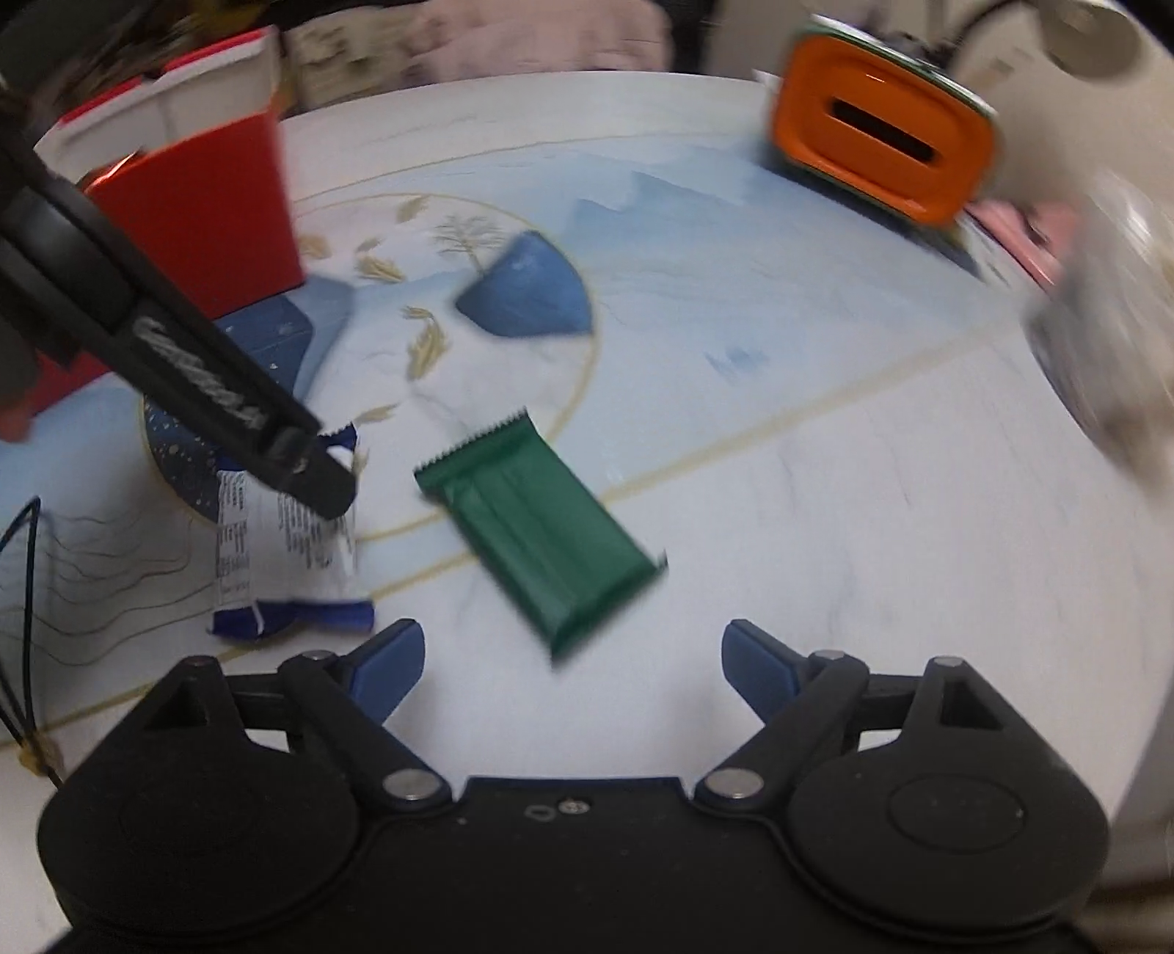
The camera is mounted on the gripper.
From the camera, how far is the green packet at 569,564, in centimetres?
approx. 19cm
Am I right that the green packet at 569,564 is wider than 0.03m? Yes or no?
yes
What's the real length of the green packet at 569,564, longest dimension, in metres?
approx. 0.09m
